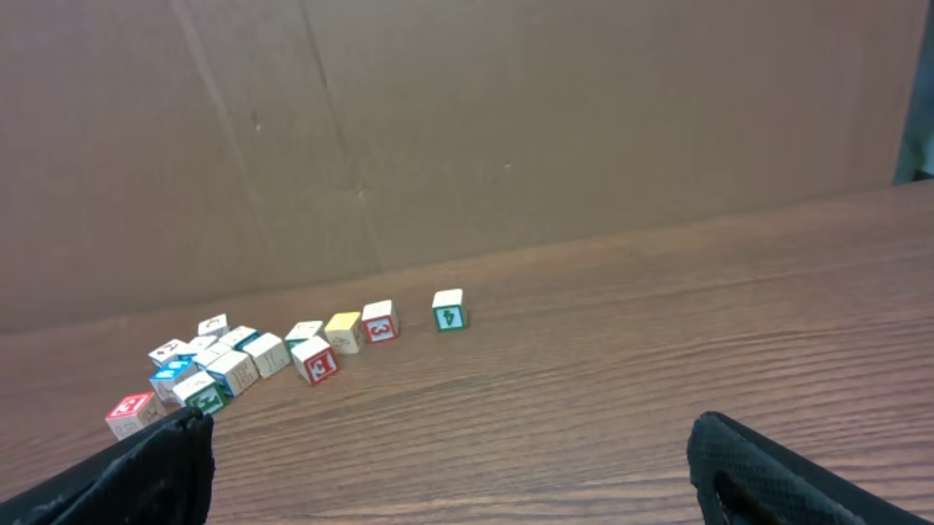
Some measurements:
(1) Could you work out how far sideways the hand needs to shift to line up with the red-lettered cube at pixel [140, 409]? Roughly is fine.
Solution: left by 28 centimeters
(2) Could you work out how far sideways the hand needs to shift to line up with the butterfly cube at pixel [313, 355]? Roughly is fine.
Solution: left by 14 centimeters
(3) Is the green-faced cube at pixel [448, 312] at a distance of less than 50 centimeters from the tips of the gripper fingers? Answer yes or no.
Solution: yes
(4) How far in front of the end effector tip, along its axis, is the butterfly cube at pixel [313, 355]? Roughly is fine.
Solution: 29 centimeters
